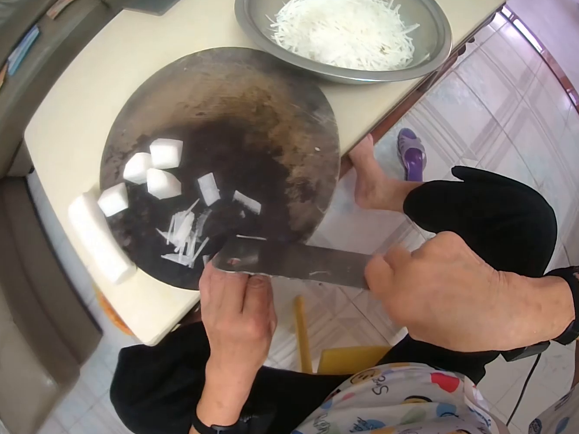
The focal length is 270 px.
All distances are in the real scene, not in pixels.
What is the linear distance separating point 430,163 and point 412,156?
2.60 inches

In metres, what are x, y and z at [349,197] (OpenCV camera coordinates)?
(0.178, -0.059, 0.781)

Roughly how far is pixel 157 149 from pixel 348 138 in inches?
9.01

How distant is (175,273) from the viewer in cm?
27.9

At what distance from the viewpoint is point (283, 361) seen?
2.433 feet

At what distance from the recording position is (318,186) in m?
0.280

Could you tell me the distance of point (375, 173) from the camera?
1.892 ft

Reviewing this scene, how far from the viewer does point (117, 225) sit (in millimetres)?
289

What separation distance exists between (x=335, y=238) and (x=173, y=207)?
0.557 m

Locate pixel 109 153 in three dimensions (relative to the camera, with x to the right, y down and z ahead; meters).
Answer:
(-0.245, -0.093, 0.299)

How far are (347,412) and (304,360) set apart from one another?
266 millimetres

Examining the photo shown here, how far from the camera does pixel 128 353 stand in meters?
0.328

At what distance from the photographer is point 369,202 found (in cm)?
61.8

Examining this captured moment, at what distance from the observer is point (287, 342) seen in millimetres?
743

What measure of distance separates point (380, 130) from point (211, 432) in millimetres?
727

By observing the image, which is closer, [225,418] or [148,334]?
[225,418]

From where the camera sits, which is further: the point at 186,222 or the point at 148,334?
the point at 148,334

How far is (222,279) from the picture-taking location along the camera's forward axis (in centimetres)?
23.2

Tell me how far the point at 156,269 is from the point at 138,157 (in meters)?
0.132

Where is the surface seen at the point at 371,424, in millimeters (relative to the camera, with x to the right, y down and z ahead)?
(108, 257, 249)
